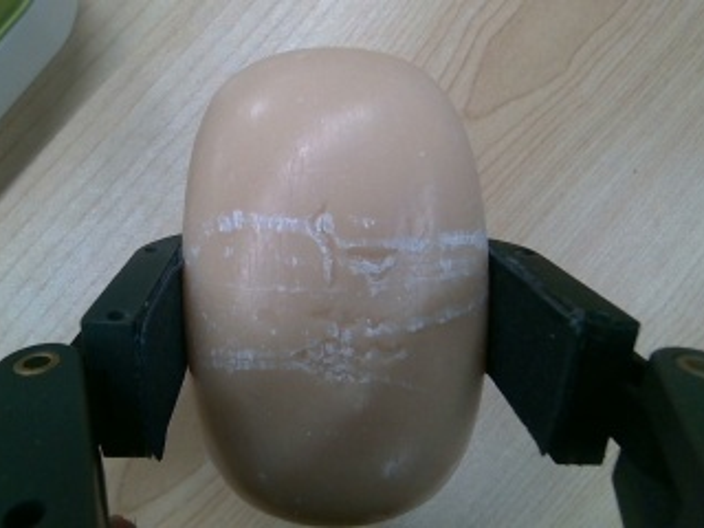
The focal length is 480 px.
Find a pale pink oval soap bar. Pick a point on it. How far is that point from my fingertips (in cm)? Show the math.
Where the fingertips would meet: pixel (326, 272), depth ≈ 11.2 cm
Pale pink oval soap bar: pixel (337, 245), depth ≈ 7.2 cm
Forward = object depth - fingertip depth = 7.2 - 11.2 = -4.0 cm
Right of the fingertips ≈ -0.2 cm
Down from the fingertips ≈ -0.5 cm
Total distance = sqrt(forward^2 + right^2 + down^2) = sqrt((-4.0)^2 + (-0.2)^2 + (-0.5)^2) = 4.0 cm
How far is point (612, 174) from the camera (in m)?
0.143
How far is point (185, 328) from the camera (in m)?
0.085
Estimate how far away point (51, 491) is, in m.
0.048
